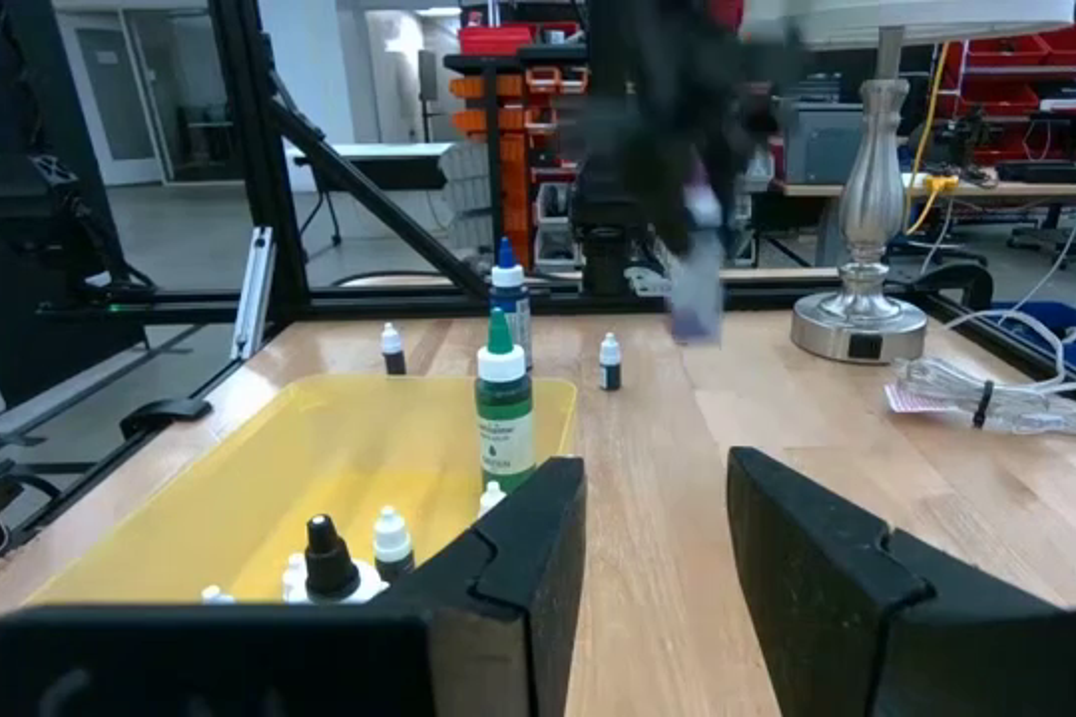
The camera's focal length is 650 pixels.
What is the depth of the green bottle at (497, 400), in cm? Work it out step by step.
Physical span ~ 3.1 cm
Edge pixels: (476, 402), (530, 399)
Span in the image = sqrt((530 - 476)**2 + (402 - 399)**2) = 54 px
Depth = focal length * physical span / span in the image = 650 * 3.1 / 54 = 37.3 cm
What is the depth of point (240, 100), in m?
0.639
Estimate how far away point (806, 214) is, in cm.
238.3
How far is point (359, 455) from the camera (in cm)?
43.5
